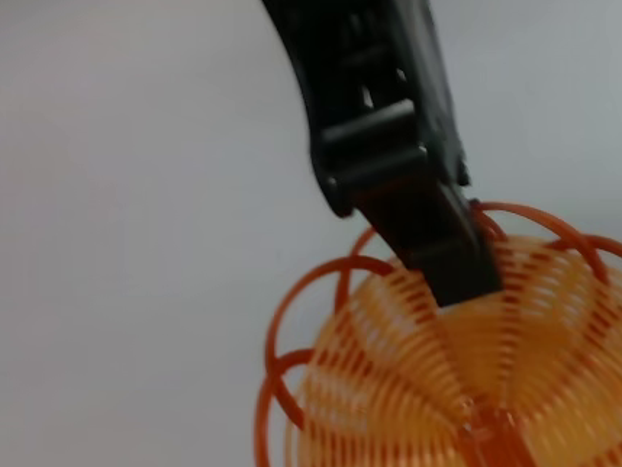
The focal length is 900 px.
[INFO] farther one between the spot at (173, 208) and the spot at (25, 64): The spot at (25, 64).
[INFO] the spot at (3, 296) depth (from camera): 46 centimeters.
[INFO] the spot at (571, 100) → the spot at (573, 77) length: 2 centimeters.
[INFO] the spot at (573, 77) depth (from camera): 49 centimeters.
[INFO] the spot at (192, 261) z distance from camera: 46 centimeters.
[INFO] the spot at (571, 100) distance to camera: 48 centimeters.
